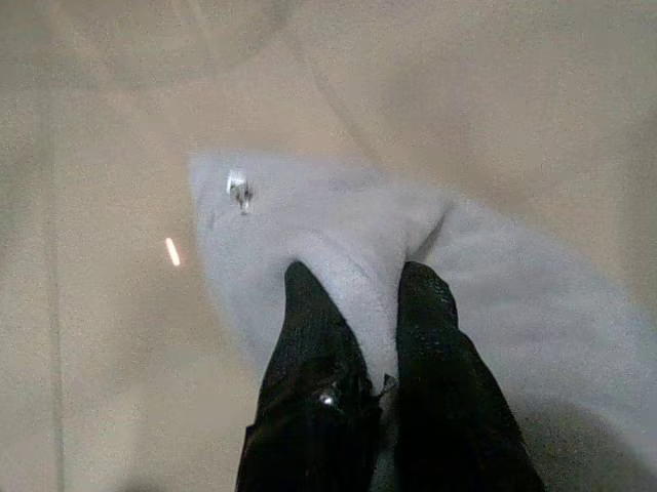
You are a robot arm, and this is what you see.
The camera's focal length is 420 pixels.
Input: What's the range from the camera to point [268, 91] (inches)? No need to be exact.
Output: 33 inches
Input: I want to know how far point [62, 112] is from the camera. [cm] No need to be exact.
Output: 95 centimetres
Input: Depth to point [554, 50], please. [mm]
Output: 807 millimetres
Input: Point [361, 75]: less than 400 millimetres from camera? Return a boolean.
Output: False
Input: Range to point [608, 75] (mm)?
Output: 786 millimetres
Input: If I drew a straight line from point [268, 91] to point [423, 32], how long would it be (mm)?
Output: 342 millimetres
